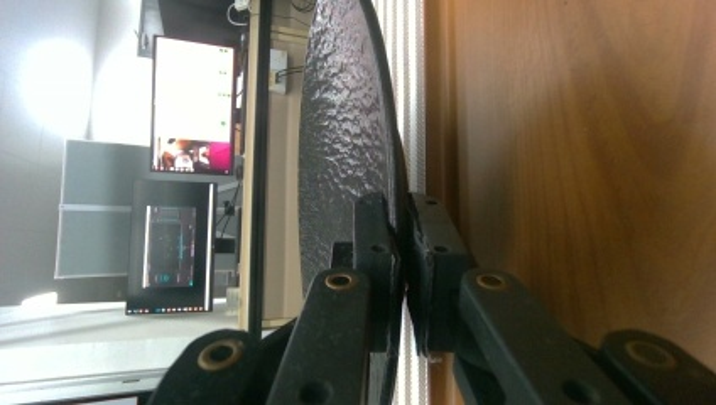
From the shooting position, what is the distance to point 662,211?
10.5 centimetres

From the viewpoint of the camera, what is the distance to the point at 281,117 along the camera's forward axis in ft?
4.844

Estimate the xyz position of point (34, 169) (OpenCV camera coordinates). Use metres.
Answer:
(-2.609, -0.258, 2.922)

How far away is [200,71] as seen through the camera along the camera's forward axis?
169.7cm

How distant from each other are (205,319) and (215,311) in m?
0.144

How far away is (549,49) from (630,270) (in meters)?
0.090

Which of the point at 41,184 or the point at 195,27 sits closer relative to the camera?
the point at 195,27

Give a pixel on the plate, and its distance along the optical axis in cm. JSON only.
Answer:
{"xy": [338, 152], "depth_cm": 18.0}

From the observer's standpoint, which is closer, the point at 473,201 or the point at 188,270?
the point at 473,201

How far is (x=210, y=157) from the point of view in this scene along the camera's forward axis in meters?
1.697

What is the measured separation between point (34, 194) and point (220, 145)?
7.505 feet

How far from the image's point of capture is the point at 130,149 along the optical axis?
1922 mm

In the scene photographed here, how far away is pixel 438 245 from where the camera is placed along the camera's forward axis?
80 mm

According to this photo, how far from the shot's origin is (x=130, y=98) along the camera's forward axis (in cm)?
325.1

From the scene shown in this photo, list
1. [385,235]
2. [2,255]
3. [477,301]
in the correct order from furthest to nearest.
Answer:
[2,255] > [385,235] > [477,301]

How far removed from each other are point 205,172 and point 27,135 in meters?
2.350

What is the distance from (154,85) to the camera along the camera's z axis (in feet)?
5.362

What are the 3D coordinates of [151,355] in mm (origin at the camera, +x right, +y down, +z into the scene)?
(-746, 551, 1305)
